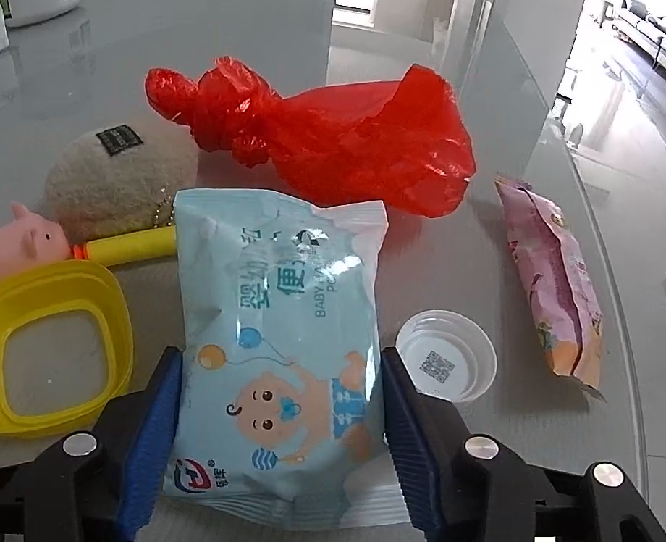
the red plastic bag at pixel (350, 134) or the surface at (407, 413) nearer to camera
surface at (407, 413)

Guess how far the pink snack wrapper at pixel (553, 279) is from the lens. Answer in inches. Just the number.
7.3

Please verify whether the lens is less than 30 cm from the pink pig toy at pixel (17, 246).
yes

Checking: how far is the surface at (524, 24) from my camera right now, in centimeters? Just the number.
173.3

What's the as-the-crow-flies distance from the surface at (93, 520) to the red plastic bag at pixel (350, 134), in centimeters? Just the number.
16.7

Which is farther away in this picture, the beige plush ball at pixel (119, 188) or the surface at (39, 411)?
beige plush ball at pixel (119, 188)

